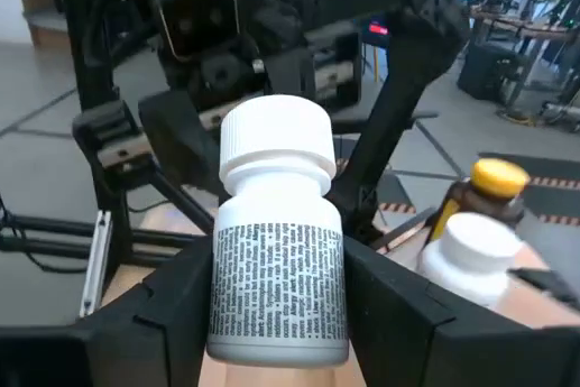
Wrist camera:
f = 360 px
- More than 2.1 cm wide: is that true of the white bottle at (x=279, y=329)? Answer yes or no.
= Yes
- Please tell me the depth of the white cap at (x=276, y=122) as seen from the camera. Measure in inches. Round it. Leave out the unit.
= 4
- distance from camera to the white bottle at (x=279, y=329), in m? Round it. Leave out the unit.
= 0.08
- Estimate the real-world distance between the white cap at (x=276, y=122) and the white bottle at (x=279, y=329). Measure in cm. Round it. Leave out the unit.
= 5
